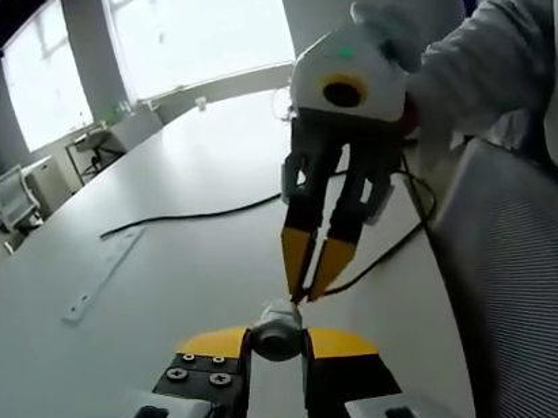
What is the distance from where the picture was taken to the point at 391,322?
0.303 m

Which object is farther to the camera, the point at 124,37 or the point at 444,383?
the point at 124,37

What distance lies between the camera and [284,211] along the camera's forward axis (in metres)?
0.562

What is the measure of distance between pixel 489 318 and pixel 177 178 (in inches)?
33.37

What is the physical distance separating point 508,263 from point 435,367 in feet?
0.450

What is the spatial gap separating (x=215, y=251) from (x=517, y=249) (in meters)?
0.457

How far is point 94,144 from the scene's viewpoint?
2746mm

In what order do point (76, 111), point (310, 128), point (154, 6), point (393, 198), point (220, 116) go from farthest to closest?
1. point (76, 111)
2. point (154, 6)
3. point (220, 116)
4. point (393, 198)
5. point (310, 128)

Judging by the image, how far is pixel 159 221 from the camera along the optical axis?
24.83 inches

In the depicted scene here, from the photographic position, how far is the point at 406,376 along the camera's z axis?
240 millimetres

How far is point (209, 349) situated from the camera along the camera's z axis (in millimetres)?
91

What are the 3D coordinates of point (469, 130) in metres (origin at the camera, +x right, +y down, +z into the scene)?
(0.207, -0.083, 0.254)

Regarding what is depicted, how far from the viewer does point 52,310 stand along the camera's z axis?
420 mm

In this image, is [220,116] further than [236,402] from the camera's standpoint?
Yes

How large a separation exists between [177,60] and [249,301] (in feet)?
8.688

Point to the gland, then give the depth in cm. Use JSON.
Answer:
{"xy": [274, 331], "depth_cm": 11.3}

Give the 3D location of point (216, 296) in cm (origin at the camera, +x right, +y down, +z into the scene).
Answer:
(-9.1, 12.9, 40.2)

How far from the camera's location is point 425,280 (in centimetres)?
33.9
